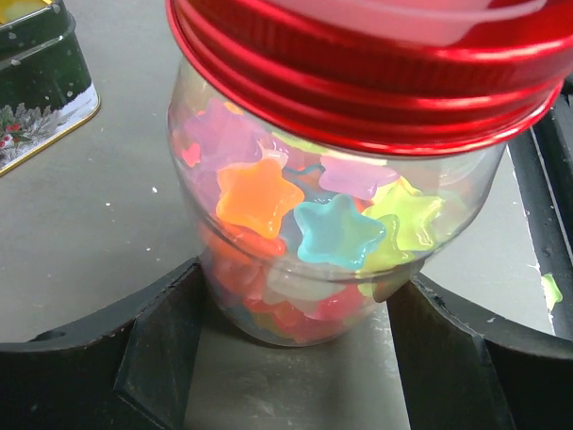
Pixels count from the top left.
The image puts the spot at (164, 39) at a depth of 8.9 inches.
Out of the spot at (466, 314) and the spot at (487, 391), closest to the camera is the spot at (487, 391).
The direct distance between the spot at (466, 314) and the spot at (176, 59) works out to 8.1 inches.
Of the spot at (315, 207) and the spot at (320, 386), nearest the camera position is the spot at (315, 207).
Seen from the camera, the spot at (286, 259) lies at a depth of 3.5 inches.
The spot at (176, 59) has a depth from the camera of 8.6 inches.
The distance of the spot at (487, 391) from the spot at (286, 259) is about 1.9 inches.
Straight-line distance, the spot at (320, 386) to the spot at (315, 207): 3.4 inches.
